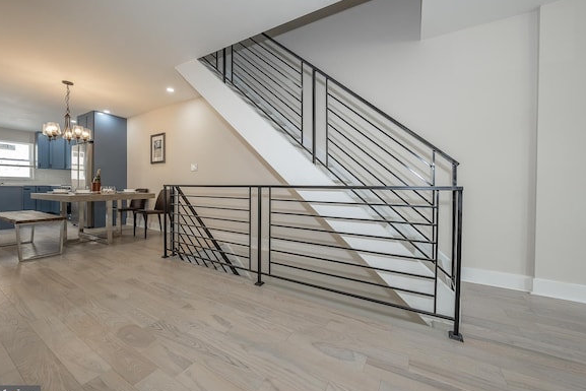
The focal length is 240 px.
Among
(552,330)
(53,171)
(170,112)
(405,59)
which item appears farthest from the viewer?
(53,171)

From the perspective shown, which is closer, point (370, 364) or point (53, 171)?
point (370, 364)

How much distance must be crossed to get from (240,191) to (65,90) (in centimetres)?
324

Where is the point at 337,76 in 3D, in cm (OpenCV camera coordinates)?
(55, -145, 287)

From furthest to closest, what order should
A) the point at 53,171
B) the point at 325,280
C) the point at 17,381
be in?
the point at 53,171 > the point at 325,280 > the point at 17,381

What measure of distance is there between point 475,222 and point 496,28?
1.78m

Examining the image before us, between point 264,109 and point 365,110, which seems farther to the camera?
point 264,109

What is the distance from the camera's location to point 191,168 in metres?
4.38

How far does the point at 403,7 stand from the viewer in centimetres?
249

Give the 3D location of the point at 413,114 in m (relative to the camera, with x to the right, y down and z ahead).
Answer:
(1.27, -0.86, 2.48)

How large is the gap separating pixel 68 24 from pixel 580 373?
4527 mm

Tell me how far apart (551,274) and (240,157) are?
3685 millimetres

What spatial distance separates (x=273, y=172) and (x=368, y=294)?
1.97 m

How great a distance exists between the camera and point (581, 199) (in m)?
1.85

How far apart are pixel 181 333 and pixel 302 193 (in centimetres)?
153

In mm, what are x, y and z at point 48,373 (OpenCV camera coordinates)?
(-1145, 830, 1148)

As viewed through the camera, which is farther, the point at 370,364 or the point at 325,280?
the point at 325,280

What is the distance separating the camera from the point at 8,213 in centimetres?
332

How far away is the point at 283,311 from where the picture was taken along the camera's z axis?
1725 mm

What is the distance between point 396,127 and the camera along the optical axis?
100 inches

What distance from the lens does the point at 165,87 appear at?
3.80m

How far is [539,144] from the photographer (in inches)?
76.9

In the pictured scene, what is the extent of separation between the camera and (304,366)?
1209 millimetres
